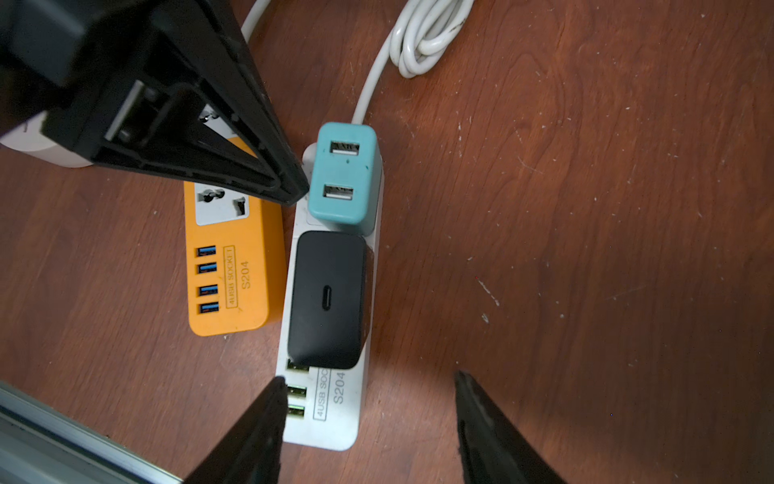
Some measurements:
Is the orange USB socket strip left or right of the robot hand? Tell me briefly.
Confirmed: left.

Is the teal USB charger left or right of the robot hand? Tell me briefly.
Confirmed: left.

To point directly at the orange USB socket strip, which way does the arm need to shift in the wrist camera view, upward or downward? Tell me briefly.
It's up.

Give the along-axis distance from the fingertip plane to the orange USB socket strip. Tell me briefly.
0.079 metres.

How far forward, along the gripper's axis, is the teal USB charger from the tips of the jaws? Tell me briefly.
The teal USB charger is 0.055 metres ahead.

